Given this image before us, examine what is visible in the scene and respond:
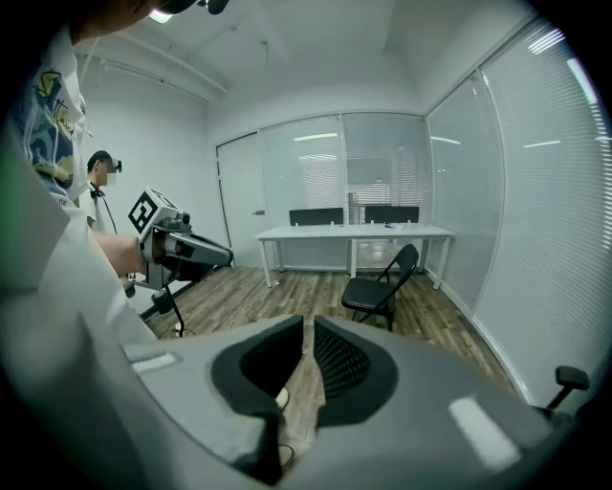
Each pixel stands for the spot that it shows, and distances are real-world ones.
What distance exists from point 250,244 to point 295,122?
216.0cm

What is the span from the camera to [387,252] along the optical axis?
2.069 m

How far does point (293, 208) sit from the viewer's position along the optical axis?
2135 millimetres

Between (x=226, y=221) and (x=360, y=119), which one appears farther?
(x=226, y=221)

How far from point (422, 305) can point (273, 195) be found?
244.5 cm

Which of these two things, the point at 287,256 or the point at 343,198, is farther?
the point at 287,256

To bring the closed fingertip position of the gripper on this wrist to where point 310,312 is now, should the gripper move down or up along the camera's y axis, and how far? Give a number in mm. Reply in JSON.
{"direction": "down", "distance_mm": 672}

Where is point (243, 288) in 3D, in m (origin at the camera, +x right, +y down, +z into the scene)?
(-0.950, 0.649, 1.963)

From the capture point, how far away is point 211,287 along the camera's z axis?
1.984m

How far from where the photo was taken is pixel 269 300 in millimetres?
1687

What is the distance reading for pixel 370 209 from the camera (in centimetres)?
186.7

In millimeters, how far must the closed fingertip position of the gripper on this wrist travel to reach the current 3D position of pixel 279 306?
1635

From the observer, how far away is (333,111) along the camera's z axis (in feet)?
5.202

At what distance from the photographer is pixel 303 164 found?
6.309ft

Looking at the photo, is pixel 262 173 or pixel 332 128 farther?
pixel 262 173

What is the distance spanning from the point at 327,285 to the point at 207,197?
2.498 metres

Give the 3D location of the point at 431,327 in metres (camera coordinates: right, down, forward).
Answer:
(1.133, 0.765, 0.963)

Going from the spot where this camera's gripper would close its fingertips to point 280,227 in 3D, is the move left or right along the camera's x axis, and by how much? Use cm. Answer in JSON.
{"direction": "left", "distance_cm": 42.5}

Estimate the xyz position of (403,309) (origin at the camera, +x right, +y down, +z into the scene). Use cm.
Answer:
(99.5, 68.4, 127.3)

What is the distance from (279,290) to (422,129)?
3042 mm

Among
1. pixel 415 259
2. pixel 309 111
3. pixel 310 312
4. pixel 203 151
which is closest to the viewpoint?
pixel 415 259

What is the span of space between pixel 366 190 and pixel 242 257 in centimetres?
245.9

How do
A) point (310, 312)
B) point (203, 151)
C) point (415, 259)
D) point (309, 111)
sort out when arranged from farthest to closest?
point (203, 151), point (309, 111), point (310, 312), point (415, 259)

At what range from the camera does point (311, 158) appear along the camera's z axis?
6.163 feet

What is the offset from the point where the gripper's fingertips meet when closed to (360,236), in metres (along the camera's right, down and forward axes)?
(0.552, -0.132, 1.351)

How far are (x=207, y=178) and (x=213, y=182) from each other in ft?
0.458

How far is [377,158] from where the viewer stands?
1.677 meters
